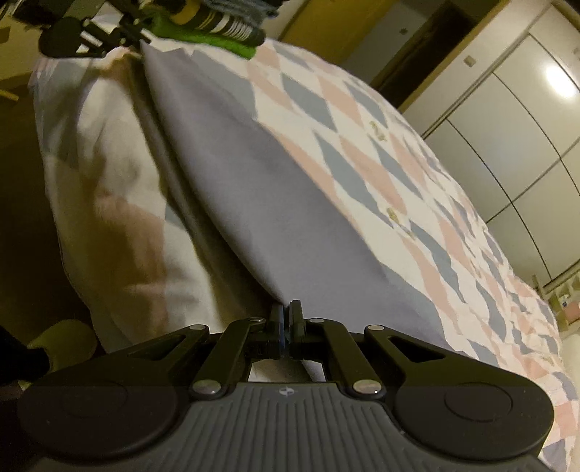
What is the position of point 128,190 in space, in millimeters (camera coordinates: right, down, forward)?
(-121, -43, 177)

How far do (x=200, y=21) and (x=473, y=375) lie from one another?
0.618 m

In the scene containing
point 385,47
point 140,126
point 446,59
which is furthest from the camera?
point 385,47

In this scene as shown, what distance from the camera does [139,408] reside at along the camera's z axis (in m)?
0.045

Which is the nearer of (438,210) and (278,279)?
(278,279)

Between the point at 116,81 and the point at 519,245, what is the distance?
2526mm

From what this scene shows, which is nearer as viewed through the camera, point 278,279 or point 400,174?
point 278,279

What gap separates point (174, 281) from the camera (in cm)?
16.6

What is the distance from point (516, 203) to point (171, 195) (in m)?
2.361

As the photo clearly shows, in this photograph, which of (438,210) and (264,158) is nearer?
(264,158)

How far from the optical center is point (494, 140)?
5.026 ft

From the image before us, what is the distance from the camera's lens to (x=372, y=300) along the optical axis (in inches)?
9.46

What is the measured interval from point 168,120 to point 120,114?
2.47 inches

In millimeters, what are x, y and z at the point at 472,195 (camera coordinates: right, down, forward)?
(1481, -417, 1791)

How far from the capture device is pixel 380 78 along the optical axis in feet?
9.500

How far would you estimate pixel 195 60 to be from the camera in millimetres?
366

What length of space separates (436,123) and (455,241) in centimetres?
172.7

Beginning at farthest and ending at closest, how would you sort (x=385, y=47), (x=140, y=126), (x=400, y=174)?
(x=385, y=47) → (x=400, y=174) → (x=140, y=126)

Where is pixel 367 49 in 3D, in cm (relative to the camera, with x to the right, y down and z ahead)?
(102.9, -257.9, 275.4)

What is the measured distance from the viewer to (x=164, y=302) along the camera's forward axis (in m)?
0.163

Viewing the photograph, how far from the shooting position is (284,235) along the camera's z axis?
214 millimetres

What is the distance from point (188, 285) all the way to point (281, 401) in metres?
0.131

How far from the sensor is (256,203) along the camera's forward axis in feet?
0.685
